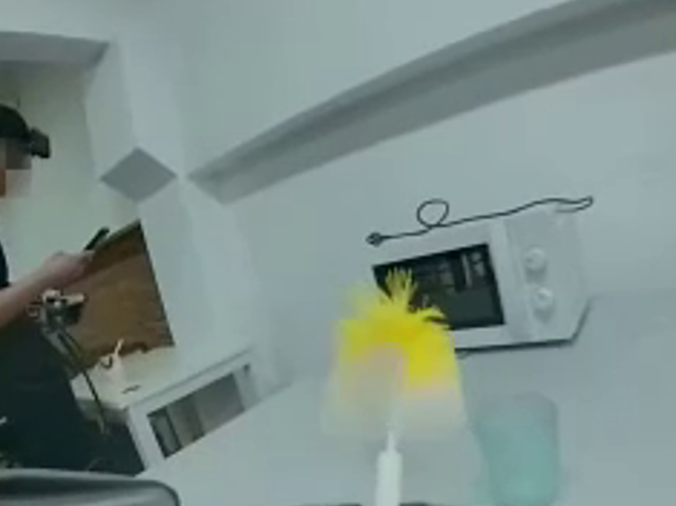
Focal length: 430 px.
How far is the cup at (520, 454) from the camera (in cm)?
39.1
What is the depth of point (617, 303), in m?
0.927
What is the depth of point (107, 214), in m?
2.194
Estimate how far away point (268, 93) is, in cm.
138.2
